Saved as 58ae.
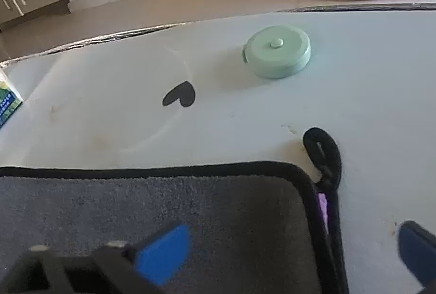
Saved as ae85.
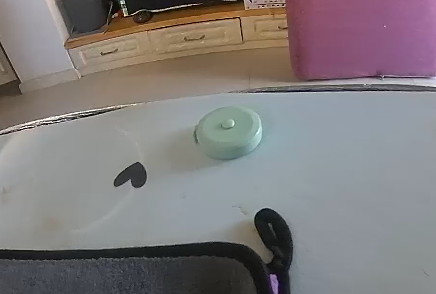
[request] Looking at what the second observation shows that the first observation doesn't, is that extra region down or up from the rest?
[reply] up
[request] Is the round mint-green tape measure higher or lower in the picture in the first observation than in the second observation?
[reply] higher
